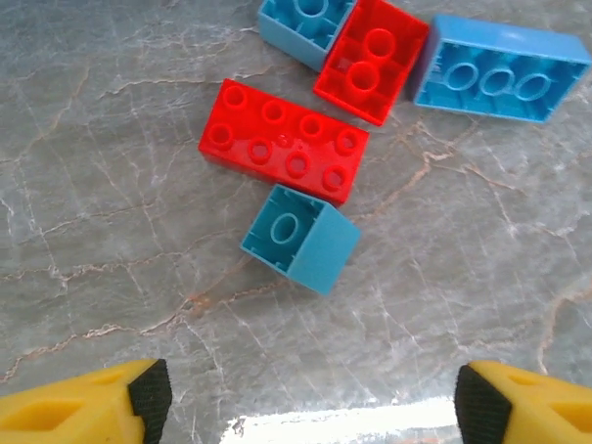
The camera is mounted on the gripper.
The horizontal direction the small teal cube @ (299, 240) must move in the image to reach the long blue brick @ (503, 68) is right.
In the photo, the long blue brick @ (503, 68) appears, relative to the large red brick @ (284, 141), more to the right.
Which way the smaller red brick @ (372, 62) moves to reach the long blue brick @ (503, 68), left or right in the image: right.
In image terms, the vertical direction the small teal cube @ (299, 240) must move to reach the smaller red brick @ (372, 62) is up.
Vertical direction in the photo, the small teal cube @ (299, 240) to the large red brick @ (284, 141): up.
